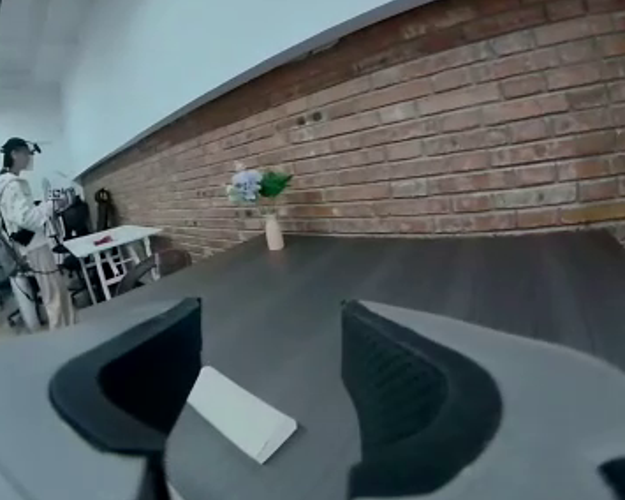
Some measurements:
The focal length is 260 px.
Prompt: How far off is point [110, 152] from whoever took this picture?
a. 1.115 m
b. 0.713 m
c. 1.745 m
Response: c

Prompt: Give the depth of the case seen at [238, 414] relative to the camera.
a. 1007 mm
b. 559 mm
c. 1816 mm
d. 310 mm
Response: d

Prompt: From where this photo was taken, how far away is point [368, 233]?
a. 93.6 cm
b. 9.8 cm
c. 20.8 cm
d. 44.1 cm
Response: a

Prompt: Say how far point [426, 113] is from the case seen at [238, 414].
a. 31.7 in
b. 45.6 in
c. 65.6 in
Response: a

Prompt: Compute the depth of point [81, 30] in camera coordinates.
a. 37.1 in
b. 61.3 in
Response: b

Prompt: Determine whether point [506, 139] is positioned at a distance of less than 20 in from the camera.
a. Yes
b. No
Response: b

